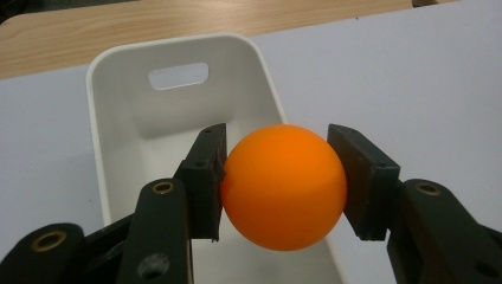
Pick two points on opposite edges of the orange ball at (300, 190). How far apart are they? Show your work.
Physical span ≈ 4.1 cm
Opposite edges: (225, 177), (345, 198)
Apparent span = √((345 - 225)² + (198 - 177)²) = 122 px
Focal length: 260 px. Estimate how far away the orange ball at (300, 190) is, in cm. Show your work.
Depth = focal length · physical span / apparent span = 260 · 4.1 / 122 = 8.7 cm
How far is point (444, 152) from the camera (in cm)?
26.5
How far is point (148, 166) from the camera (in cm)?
21.0
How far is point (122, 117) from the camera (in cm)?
17.5
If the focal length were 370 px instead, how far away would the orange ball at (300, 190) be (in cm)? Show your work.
Depth = focal length · physical span / apparent span = 370 · 4.1 / 122 = 12.4 cm
